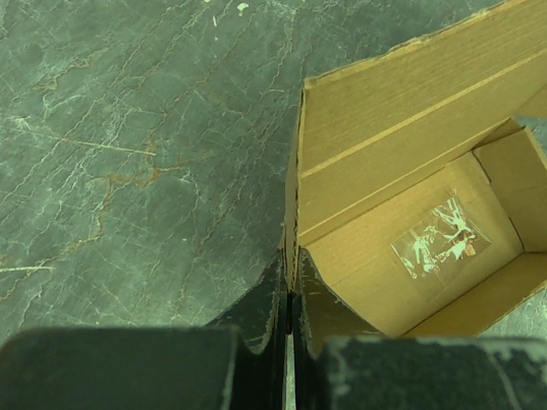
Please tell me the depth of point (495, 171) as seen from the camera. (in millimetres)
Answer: 276
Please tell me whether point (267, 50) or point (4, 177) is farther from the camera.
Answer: point (267, 50)
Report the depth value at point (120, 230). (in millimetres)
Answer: 247
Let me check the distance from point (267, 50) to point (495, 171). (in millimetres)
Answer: 184
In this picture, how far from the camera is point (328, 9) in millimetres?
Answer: 293
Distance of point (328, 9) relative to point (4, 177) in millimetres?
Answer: 242
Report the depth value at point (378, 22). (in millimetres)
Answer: 298
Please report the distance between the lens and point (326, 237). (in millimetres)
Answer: 262
